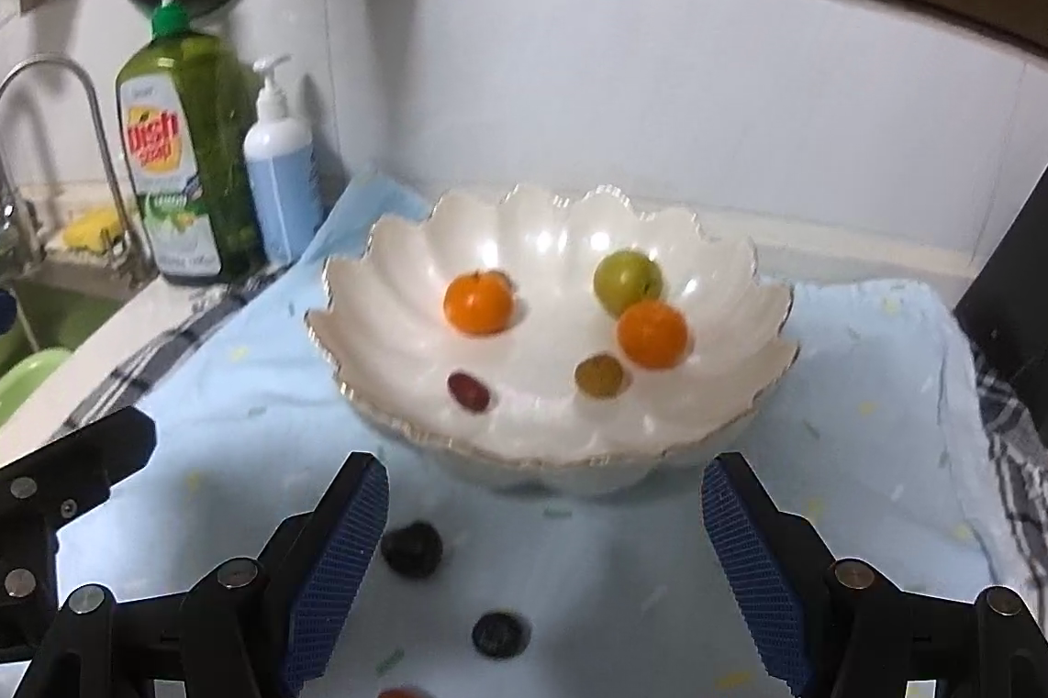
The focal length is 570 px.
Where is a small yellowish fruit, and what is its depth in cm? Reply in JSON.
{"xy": [599, 374], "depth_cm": 32.8}
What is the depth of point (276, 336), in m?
0.389
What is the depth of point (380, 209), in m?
0.474
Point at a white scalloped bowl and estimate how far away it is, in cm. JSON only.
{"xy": [391, 271], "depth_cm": 39.0}
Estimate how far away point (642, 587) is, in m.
0.235
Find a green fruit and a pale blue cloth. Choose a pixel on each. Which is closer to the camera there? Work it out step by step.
Green fruit: pixel (627, 276), depth ≈ 38.4 cm
Pale blue cloth: pixel (244, 409), depth ≈ 31.9 cm
Compare the depths: 31.9 < 38.4
Closer: pale blue cloth
